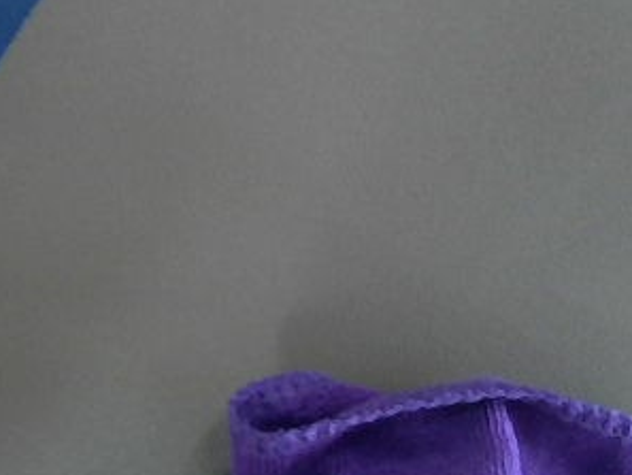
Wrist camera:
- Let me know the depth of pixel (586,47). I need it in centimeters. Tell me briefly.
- Pixel (586,47) is at a depth of 20.5 centimeters.
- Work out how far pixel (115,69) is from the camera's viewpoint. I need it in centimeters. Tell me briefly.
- Looking through the camera, pixel (115,69) is about 20.3 centimeters away.
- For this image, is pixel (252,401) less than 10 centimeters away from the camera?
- no
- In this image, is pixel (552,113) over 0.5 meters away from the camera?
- no
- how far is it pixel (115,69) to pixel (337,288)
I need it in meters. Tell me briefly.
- The distance separating pixel (115,69) and pixel (337,288) is roughly 0.064 meters.
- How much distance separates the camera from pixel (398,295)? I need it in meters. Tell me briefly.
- Pixel (398,295) is at a depth of 0.208 meters.
